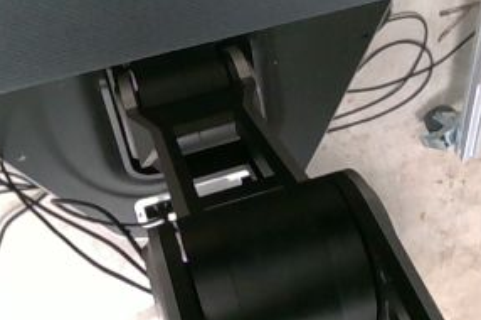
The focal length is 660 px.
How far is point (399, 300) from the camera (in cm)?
42.2
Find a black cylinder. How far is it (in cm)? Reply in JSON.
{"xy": [281, 270], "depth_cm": 44.6}
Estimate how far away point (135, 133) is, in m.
0.81
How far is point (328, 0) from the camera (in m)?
0.17
